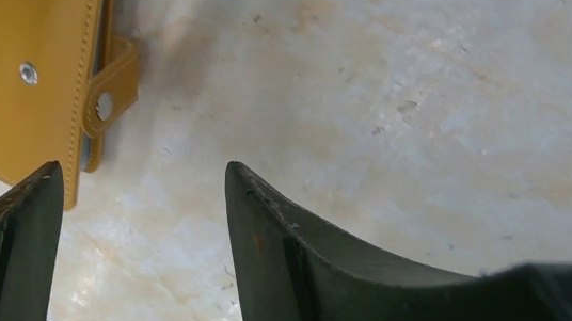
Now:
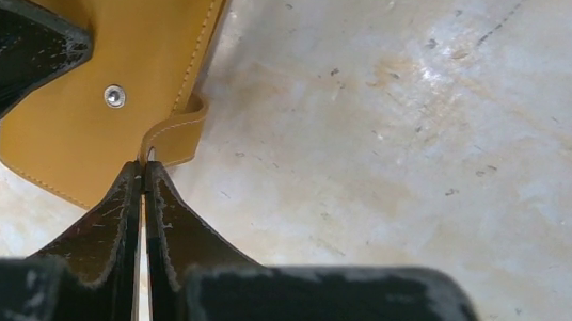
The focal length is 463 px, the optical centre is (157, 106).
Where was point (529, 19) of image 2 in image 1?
out of view
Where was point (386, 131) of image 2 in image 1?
[311, 74]
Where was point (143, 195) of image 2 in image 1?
on the gripper
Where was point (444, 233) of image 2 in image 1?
[375, 172]
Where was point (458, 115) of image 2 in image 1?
[376, 52]
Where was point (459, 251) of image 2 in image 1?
[391, 190]
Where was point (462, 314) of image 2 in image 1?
on the gripper
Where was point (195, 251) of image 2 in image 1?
on the gripper
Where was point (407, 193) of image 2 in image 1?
[336, 135]
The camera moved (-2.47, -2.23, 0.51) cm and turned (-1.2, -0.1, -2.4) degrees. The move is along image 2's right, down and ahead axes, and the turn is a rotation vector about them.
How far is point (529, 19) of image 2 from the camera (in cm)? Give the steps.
Match in image 1: out of view, so can't triangulate
Estimated depth: about 14.1 cm
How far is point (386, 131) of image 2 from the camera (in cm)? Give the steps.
Match in image 1: (311, 74)
Lens distortion: small
Corrected for the turn = (311, 74) rotated by (1.2, 0.1, 2.4) degrees = (314, 71)
Disparity in x = 314 - 386 = -72 px
Pixels from centre = 314 - 157 = 157 px
Depth = (focal length * move right - pixels from centre * move ahead) / disparity = (463 * (-2.47) - 157 * 0.51) / (-72) = (-1143.61 - 80.07) / (-72) = -1223.68 / (-72) = 17.0 cm
